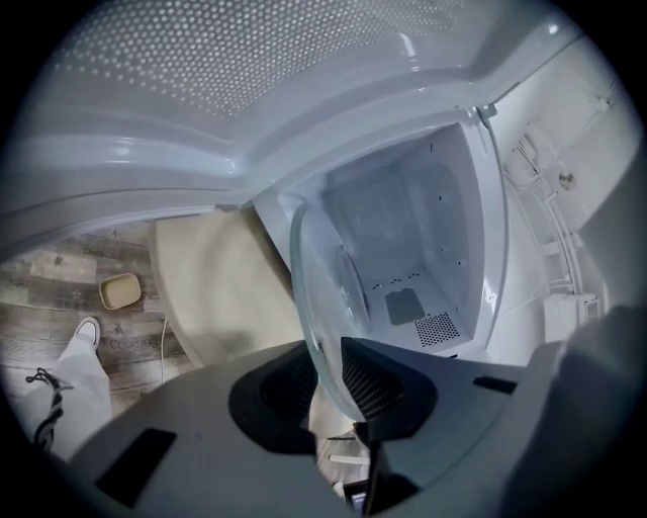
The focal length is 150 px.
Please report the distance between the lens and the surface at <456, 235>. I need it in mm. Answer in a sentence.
That's 197 mm.
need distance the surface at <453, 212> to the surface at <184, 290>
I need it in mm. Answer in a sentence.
I get 320 mm.
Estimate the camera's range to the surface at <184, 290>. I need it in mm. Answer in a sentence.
It's about 83 mm away.
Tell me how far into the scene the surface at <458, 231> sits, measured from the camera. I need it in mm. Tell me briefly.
About 188 mm from the camera.
